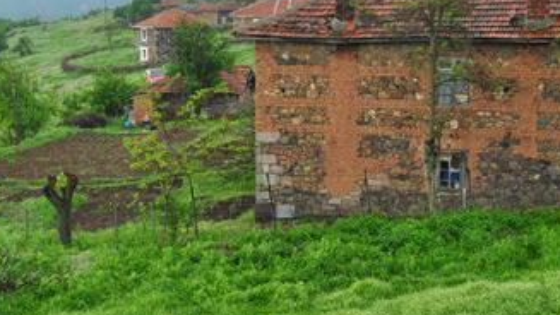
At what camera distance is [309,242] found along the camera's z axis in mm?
20083

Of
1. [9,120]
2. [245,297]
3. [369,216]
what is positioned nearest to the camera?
[245,297]

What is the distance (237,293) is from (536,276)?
236 inches

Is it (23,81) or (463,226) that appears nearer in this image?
(463,226)

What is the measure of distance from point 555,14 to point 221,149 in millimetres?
14541

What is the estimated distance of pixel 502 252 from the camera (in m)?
18.6

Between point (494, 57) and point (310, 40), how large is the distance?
4792 millimetres

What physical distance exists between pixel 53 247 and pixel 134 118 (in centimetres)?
3284

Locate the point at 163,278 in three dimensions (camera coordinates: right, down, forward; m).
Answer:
(-2.55, 2.64, 18.75)

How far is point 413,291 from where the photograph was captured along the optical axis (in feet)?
57.2

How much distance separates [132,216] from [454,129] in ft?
36.6

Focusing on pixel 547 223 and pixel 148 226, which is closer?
pixel 547 223

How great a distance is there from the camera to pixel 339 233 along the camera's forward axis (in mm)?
20418

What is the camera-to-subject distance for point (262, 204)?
24326 millimetres

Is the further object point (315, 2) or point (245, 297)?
point (315, 2)

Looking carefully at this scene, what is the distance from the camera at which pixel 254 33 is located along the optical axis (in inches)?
926

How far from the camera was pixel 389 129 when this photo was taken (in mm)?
23270

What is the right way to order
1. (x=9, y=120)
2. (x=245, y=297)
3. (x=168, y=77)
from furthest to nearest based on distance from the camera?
(x=168, y=77), (x=9, y=120), (x=245, y=297)

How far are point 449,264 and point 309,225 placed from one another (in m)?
4.38

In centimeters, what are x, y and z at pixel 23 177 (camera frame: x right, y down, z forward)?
(-1109, 85, 3686)

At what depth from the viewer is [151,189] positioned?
32463 mm

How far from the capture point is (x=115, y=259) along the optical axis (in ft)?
65.5

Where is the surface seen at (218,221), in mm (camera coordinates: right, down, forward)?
(-1811, 1885, 25191)
